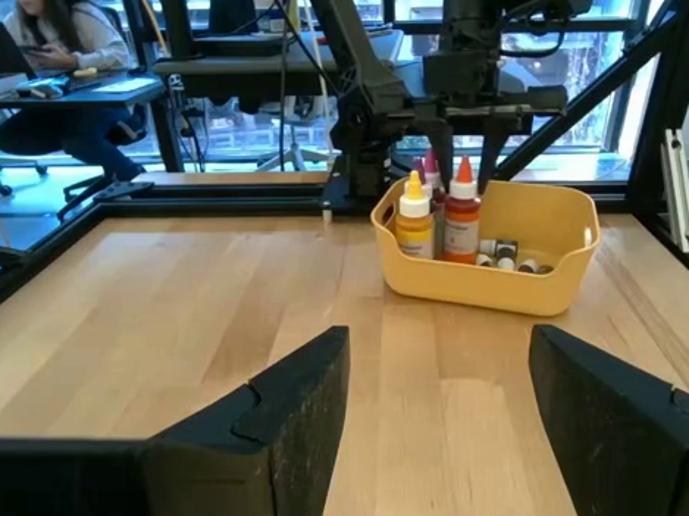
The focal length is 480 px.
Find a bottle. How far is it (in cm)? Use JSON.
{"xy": [415, 218], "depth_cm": 43.5}
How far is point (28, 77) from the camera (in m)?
1.813
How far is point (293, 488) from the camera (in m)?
0.068
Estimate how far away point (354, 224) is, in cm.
61.7
